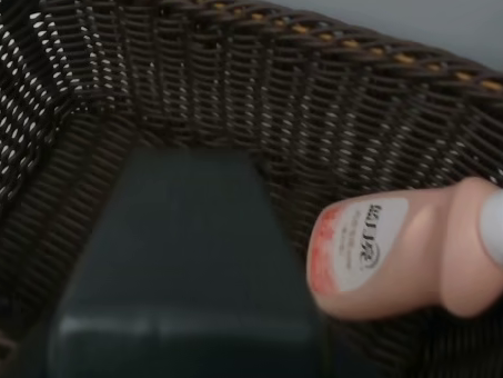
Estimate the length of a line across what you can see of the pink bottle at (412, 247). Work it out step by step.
True size ≈ 4.6 cm
Endpoints: (411, 191), (415, 309)
Size in the image = √((415 − 411)² + (309 − 191)²) = 118 px
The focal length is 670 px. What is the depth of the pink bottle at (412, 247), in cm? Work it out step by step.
Distance = focal length × true size ÷ size in the image = 670 × 4.6 ÷ 118 = 26.1 cm
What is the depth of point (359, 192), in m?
0.335
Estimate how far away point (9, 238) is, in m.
0.364
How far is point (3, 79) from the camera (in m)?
0.354
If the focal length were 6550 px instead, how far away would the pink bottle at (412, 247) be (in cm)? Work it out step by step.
Distance = focal length × true size ÷ size in the image = 6550 × 4.6 ÷ 118 = 255.3 cm
